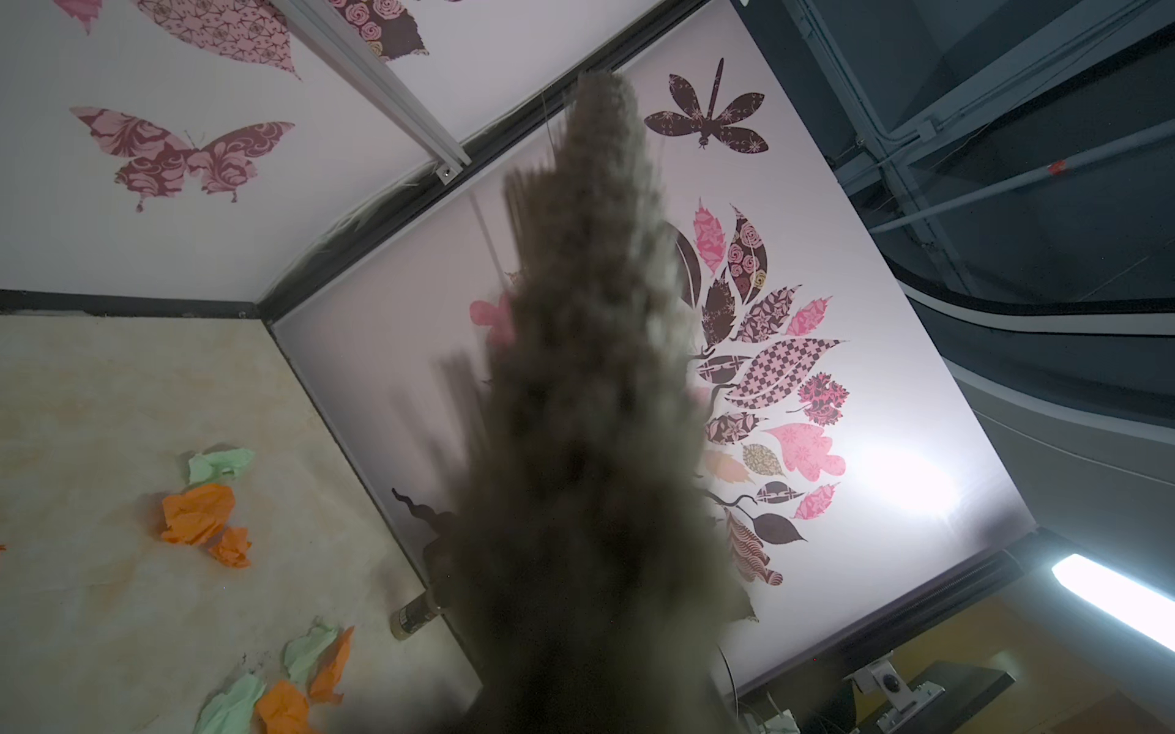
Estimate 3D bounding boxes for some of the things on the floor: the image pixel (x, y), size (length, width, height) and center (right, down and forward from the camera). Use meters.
orange crumpled paper: [193, 517], [0.061, 0.061, 0.022], [-0.424, 0.148, 0.459] m
orange crumpled paper: [231, 550], [0.041, 0.021, 0.021], [-0.396, 0.190, 0.468] m

